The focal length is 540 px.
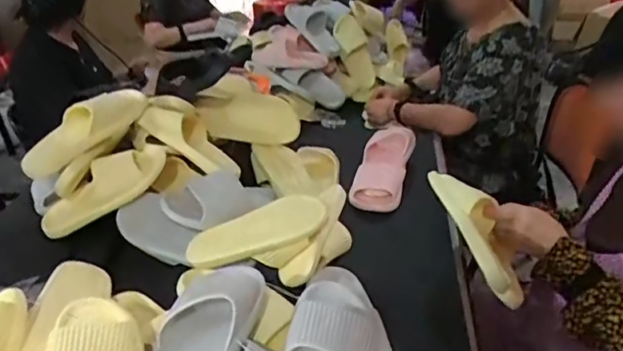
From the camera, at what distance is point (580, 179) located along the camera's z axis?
2.283m

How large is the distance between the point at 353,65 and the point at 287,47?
267 millimetres

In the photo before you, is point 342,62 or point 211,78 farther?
point 342,62

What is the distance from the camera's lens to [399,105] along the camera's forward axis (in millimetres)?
1604

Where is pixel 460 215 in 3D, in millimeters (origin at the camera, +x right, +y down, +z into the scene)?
(222, 59, 810)

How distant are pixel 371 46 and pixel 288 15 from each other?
399mm

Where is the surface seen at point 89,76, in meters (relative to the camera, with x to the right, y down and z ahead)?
(-0.803, -0.357, 1.956)

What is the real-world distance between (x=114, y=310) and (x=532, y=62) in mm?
1170

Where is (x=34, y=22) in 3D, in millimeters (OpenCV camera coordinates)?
(-961, -533, 1880)

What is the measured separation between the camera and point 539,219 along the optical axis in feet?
2.898

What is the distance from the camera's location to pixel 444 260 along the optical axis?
108.7 cm

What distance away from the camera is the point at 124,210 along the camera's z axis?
0.955 metres

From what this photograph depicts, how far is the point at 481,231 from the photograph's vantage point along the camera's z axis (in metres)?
0.893

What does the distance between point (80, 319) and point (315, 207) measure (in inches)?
15.09

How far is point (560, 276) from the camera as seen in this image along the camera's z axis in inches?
32.83

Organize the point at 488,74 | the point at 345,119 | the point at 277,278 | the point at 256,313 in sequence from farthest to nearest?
the point at 345,119 → the point at 488,74 → the point at 277,278 → the point at 256,313

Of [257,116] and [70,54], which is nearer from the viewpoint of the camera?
[257,116]

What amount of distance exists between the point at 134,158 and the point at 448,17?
1773 millimetres

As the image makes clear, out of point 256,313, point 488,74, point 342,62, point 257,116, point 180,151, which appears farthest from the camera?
point 342,62

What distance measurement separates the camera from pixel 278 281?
0.893 m

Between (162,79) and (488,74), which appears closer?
(162,79)

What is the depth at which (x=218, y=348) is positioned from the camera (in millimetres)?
657

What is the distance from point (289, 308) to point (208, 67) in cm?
55.3
